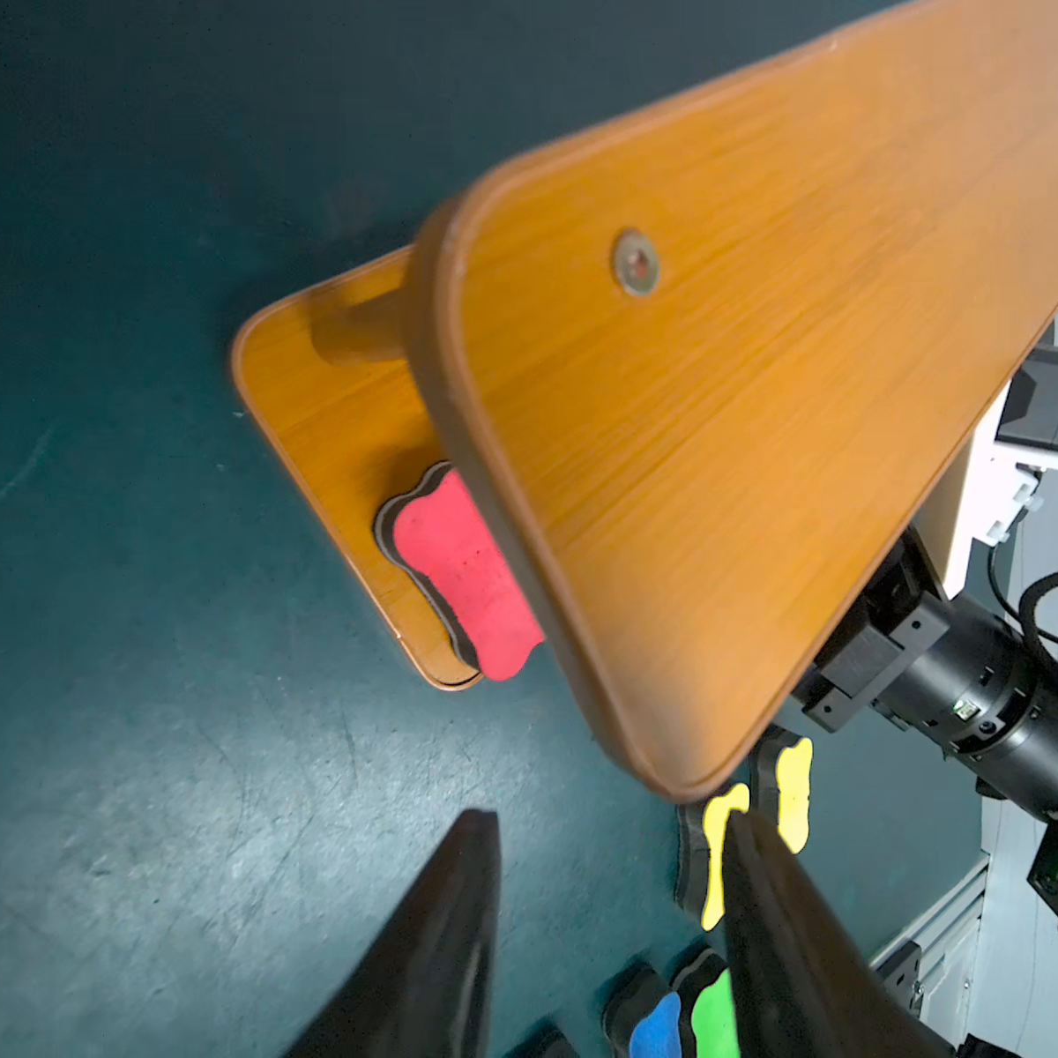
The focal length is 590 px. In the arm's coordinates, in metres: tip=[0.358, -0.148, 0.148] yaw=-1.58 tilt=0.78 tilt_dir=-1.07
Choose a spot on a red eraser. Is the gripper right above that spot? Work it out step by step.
Red eraser: pixel (432, 534)
Where the gripper would land: (346, 636)
Gap right in the image ≈ 0.019 m
Gap up in the image ≈ 0.033 m
Image right, in the arm's axes = (cos(yaw), sin(yaw)) = (cos(-1.58), sin(-1.58)) = (-0.009, -1.000)
Image up, in the arm's axes = (-sin(yaw), cos(yaw)) = (1.000, -0.009)
Move = gap right × image right + gap up × image up = 0.019 × (-0.009, -1.000) + 0.033 × (1.000, -0.009) = (0.033, -0.019) m
Goal = tip + move = (0.358, -0.148) + (0.033, -0.019) = (0.391, -0.167) m
Distance to move = √(0.033² + (-0.019)²) = 0.038 m
Lined up (within 0.02 m)? 0.038 ≥ 0.02, so no
